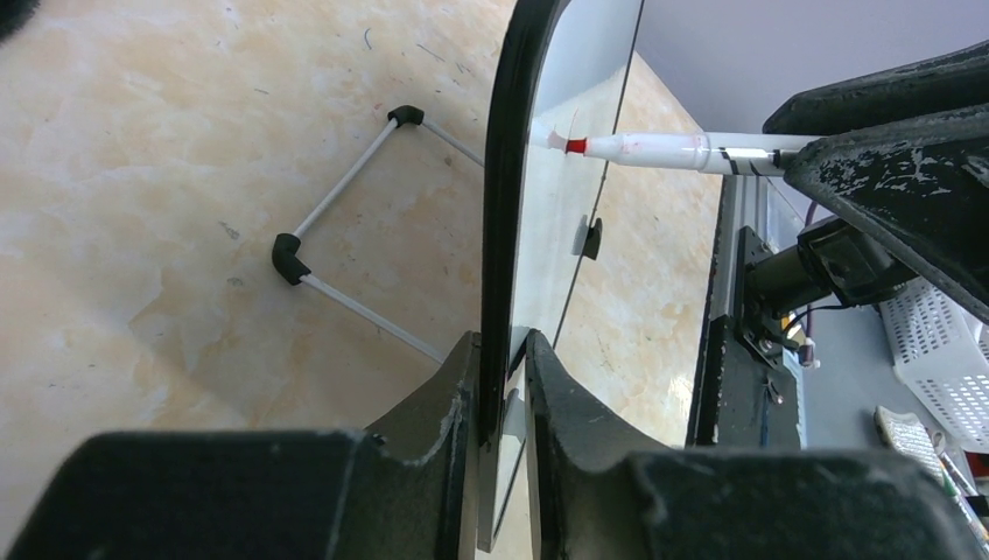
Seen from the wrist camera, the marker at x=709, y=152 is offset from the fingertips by 2.0 inches right.
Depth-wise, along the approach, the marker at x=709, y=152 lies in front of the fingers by 0.8 inches.
